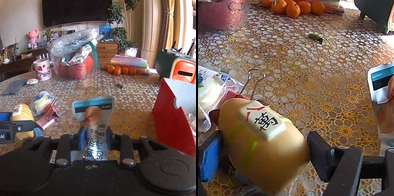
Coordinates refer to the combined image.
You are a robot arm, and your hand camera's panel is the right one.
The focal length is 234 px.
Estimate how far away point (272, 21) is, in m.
0.509
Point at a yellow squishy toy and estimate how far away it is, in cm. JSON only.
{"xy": [264, 143], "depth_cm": 12.4}
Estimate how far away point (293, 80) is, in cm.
34.9
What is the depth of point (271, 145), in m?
0.123
